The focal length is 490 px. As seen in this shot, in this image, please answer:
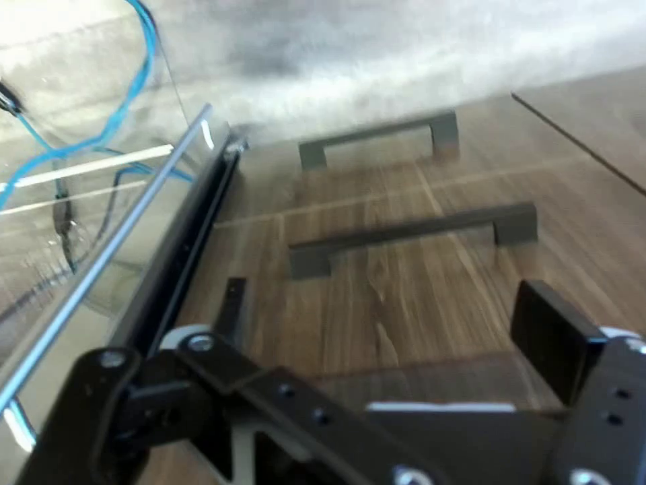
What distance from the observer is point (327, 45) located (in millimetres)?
849

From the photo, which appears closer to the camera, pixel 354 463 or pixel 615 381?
pixel 354 463

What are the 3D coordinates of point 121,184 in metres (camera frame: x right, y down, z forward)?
(-0.353, -0.101, 0.843)

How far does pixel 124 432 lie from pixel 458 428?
0.062m

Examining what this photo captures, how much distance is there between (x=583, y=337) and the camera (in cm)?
13.0

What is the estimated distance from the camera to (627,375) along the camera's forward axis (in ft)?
0.337

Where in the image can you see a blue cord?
[55,154]

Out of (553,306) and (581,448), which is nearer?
(581,448)

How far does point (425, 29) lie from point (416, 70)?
66 mm

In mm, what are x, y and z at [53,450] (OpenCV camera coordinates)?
(-45, 35, 79)

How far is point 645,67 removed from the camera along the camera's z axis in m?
0.811

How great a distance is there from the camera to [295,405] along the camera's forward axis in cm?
8.8

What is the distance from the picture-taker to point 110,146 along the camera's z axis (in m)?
0.928

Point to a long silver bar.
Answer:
(77, 290)

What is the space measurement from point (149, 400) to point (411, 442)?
5.7 cm

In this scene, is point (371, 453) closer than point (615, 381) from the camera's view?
Yes

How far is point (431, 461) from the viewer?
0.248 ft

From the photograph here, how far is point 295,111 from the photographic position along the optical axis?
0.901m

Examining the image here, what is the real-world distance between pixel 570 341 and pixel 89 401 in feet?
0.383
